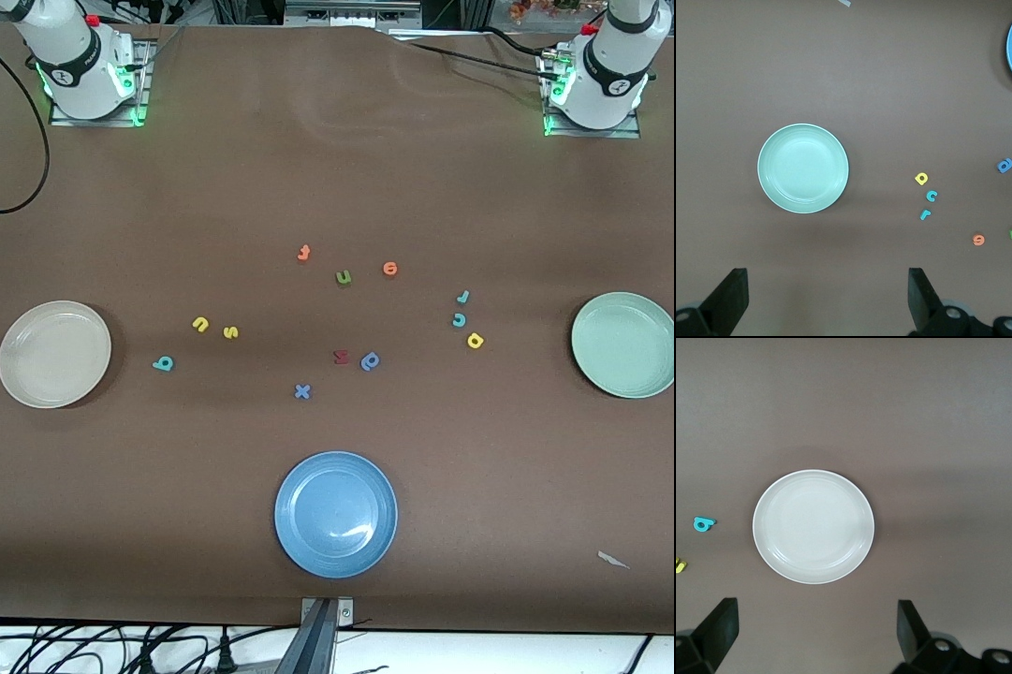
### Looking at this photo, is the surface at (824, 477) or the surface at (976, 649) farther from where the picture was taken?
The surface at (976, 649)

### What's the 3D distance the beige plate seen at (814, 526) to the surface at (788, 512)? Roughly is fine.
Approximately 5 centimeters

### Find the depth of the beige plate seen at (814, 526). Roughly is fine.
Approximately 46 centimeters

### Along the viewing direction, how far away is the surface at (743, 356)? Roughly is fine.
Approximately 40 centimeters

